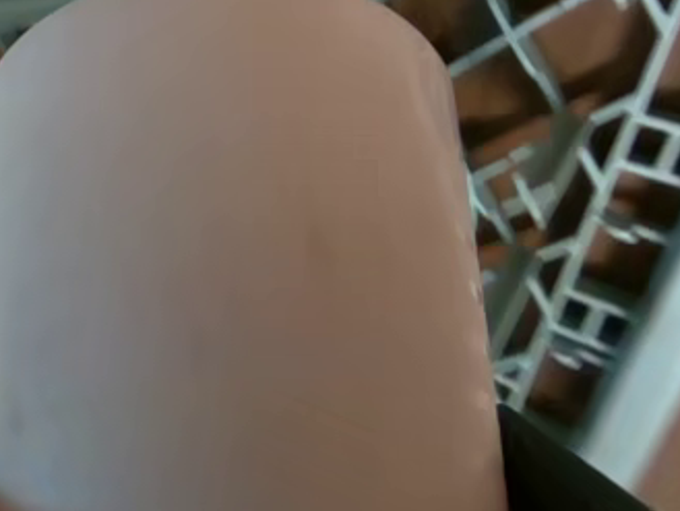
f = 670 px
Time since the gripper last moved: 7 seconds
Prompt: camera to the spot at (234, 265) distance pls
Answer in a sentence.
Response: Along the camera's viewing axis, the spot at (234, 265) is 2.6 inches out.

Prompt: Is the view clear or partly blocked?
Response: Partly blocked

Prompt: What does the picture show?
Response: A large, smooth, pinkish-beige rounded object fills most of the close-up view, with a pale openwork lattice over a brown surface on the right.

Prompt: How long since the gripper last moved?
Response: 7 seconds

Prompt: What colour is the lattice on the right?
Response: Pale grey or white

